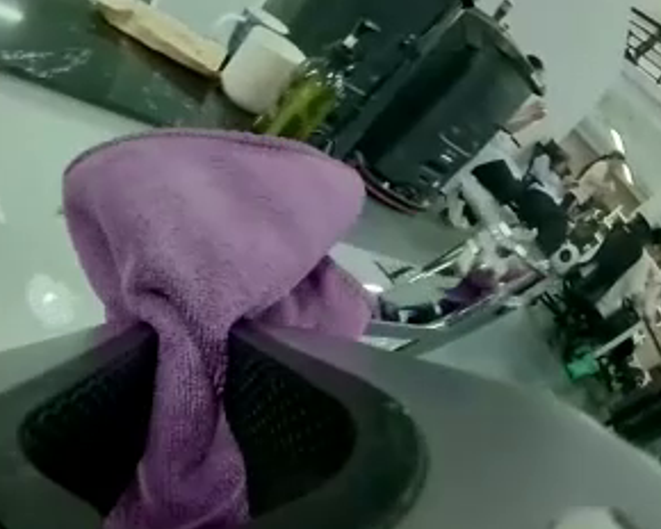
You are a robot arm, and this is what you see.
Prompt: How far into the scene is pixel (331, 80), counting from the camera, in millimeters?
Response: 327

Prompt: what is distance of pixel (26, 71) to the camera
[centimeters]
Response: 18.9

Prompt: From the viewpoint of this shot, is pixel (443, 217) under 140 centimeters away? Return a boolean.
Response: false

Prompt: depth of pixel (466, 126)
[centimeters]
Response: 173.9

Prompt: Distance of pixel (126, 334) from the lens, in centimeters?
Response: 9.1

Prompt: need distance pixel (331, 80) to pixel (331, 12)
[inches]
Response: 34.3

